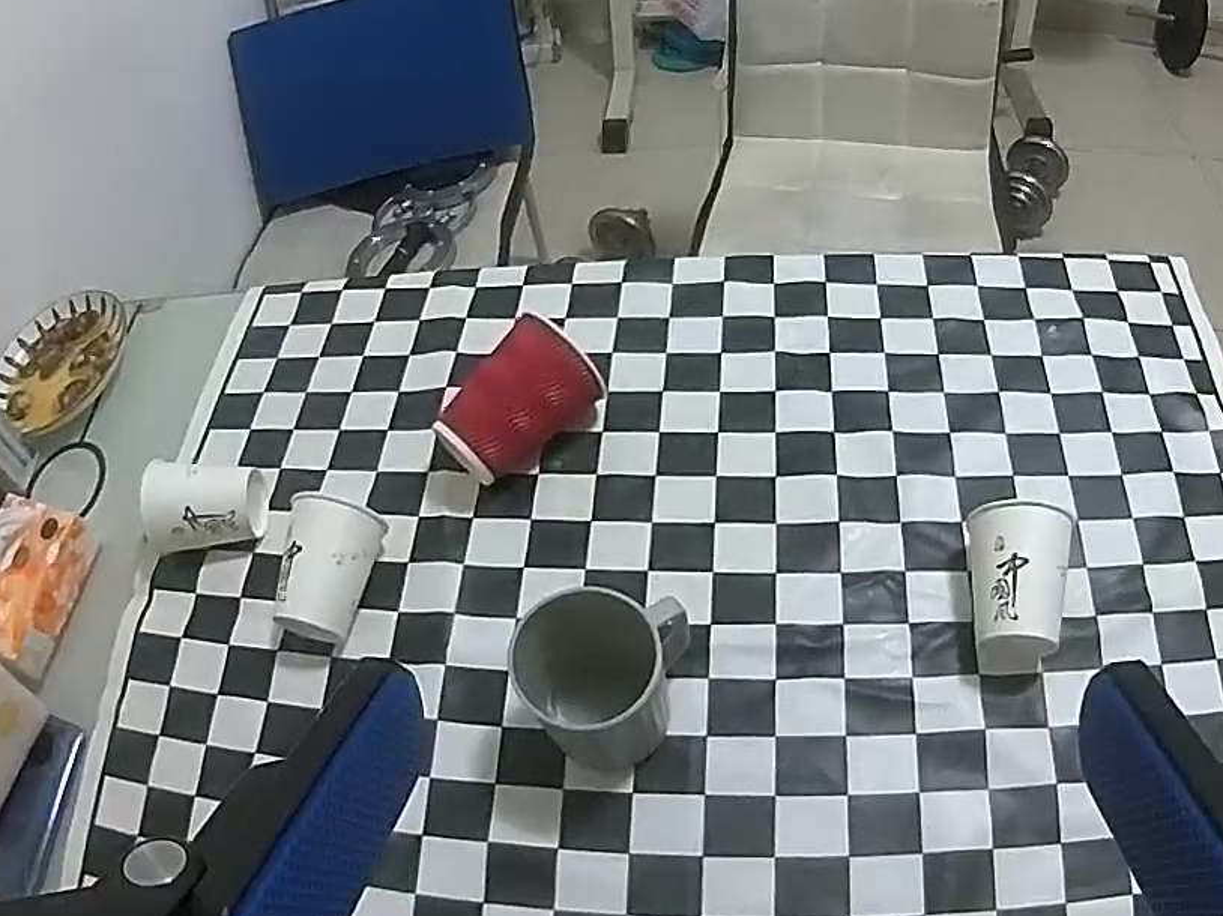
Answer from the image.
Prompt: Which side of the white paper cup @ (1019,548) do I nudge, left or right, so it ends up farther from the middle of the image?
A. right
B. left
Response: B

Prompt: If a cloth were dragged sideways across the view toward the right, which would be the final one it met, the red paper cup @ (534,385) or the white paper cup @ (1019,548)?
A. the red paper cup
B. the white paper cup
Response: B

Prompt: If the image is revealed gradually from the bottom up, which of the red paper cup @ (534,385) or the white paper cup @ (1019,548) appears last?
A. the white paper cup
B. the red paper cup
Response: B

